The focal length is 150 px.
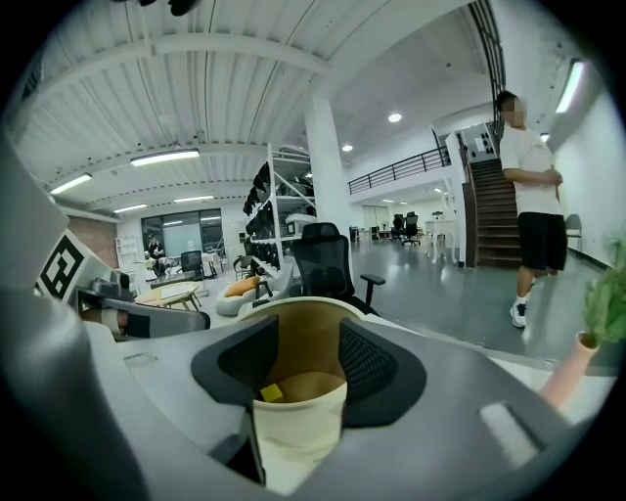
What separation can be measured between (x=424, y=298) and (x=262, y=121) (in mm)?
3213

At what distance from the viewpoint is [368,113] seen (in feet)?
13.132

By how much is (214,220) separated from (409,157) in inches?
303.46

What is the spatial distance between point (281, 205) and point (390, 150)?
6001 millimetres

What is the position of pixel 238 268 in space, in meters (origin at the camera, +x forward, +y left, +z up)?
(3.665, 1.914, -0.587)

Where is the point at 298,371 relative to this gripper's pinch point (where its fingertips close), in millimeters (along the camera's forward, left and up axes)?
(125, 15, -184)

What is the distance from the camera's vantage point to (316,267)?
124.8cm

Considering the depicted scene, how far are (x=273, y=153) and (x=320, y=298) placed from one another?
1569mm

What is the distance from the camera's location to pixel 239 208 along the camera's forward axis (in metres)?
5.142

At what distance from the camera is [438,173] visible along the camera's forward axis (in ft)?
12.128

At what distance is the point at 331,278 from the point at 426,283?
137.7 centimetres

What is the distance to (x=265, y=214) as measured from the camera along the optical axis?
136.8 centimetres

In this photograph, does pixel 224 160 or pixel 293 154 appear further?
pixel 224 160

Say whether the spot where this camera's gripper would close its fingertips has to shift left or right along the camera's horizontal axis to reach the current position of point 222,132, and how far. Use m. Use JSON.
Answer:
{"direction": "left", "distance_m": 1.432}

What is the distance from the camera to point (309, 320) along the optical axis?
9.04 inches

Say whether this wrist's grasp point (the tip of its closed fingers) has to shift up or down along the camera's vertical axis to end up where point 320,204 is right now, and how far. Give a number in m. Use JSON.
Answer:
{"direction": "up", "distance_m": 0.470}

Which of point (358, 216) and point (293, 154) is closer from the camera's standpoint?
point (293, 154)

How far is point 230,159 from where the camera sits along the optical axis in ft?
9.391

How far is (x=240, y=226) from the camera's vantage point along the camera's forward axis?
5.244 m

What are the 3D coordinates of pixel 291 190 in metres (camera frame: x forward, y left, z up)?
(1.451, 0.190, 0.573)

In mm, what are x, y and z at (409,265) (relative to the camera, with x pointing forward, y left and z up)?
(2355, -1770, -345)

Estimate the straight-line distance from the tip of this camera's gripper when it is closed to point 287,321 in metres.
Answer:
0.145

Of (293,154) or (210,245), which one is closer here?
(293,154)

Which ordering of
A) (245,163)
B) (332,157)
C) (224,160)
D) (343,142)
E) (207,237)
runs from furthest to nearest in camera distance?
(343,142), (207,237), (245,163), (224,160), (332,157)

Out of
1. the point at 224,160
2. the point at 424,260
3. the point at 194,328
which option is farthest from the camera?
the point at 224,160

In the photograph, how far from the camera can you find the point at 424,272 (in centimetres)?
191.9

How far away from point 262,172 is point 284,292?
45.23 inches
